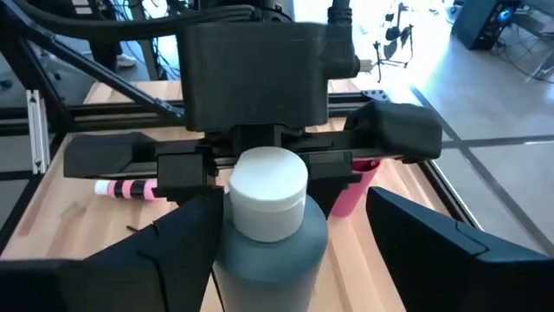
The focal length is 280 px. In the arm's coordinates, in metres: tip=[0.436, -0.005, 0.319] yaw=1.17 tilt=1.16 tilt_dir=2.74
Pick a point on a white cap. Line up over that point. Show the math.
White cap: at (266, 195)
Spot straight below the gripper: (302, 201)
Error right in the image ~ -0.014 m
Error up in the image ~ -0.013 m, ignoring height (the point only appears above the landing spot because of the viewpoint)
Image right, in the arm's axes = (cos(yaw), sin(yaw)) = (cos(1.17), sin(1.17)) = (0.390, 0.921)
Image up, in the arm's axes = (-sin(yaw), cos(yaw)) = (-0.921, 0.390)
Move = error right * image right + error up * image up = -0.014 * (0.390, 0.921) + (-0.013) * (-0.921, 0.390) = (0.007, -0.018) m
Target = tip + move = (0.436, -0.005) + (0.007, -0.018) = (0.443, -0.023) m
Distance to move = sqrt(0.007**2 + (-0.018)**2) = 0.019 m
Lined up before moving (within 0.02 m)? 0.019 < 0.02, so yes
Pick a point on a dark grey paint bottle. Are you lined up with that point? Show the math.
Dark grey paint bottle: at (263, 259)
Spot straight below the gripper: (302, 201)
Error right in the image ~ -0.014 m
Error up in the image ~ -0.022 m
Image right, in the arm's axes = (cos(yaw), sin(yaw)) = (cos(1.17), sin(1.17)) = (0.390, 0.921)
Image up, in the arm's axes = (-sin(yaw), cos(yaw)) = (-0.921, 0.390)
Move = error right * image right + error up * image up = -0.014 * (0.390, 0.921) + (-0.022) * (-0.921, 0.390) = (0.015, -0.021) m
Target = tip + move = (0.436, -0.005) + (0.015, -0.021) = (0.451, -0.026) m
Distance to move = sqrt(0.015**2 + (-0.021)**2) = 0.026 m
Lined up (within 0.02 m)? 0.026 >= 0.02, so no
